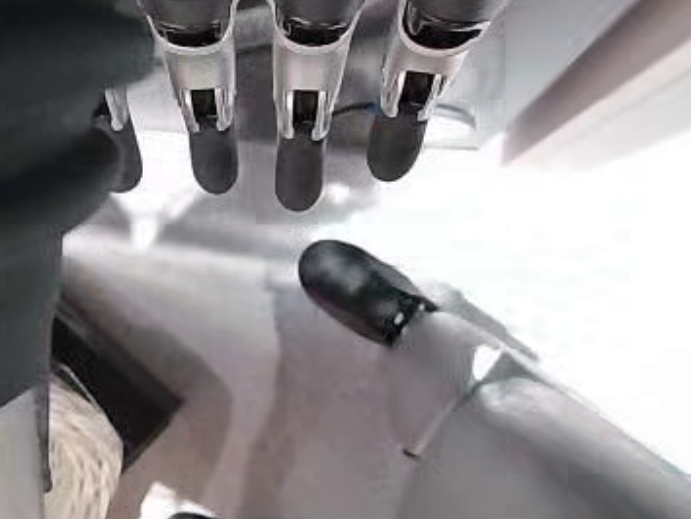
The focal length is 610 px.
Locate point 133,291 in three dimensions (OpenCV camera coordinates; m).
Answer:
(-0.206, 0.029, 0.581)

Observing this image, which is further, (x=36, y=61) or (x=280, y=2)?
(x=280, y=2)

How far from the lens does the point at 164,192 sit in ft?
1.936

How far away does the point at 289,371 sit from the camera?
591mm

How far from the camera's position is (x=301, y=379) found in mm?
592

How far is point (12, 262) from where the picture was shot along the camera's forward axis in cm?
5.6

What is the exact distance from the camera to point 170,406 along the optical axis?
574 millimetres

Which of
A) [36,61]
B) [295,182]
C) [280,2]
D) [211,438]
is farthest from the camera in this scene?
[211,438]

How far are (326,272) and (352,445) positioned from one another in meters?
0.171

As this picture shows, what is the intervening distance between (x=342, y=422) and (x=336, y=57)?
18.74 inches

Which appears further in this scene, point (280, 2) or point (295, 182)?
point (295, 182)

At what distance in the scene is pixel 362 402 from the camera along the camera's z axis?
597 millimetres

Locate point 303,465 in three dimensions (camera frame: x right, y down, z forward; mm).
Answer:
(-39, 201, 586)

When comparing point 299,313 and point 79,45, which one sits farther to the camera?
point 299,313

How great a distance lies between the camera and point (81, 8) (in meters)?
0.054

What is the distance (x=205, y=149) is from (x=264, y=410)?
442mm

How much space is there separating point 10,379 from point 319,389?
54.4 cm

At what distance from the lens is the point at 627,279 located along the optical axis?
24.79 inches

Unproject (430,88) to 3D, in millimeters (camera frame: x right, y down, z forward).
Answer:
(19, -40, 163)

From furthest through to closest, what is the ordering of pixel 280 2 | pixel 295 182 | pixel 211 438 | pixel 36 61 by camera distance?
pixel 211 438
pixel 295 182
pixel 280 2
pixel 36 61

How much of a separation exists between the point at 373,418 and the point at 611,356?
0.737 feet

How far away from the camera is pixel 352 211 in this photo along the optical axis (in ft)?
1.994

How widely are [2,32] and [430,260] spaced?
575 millimetres
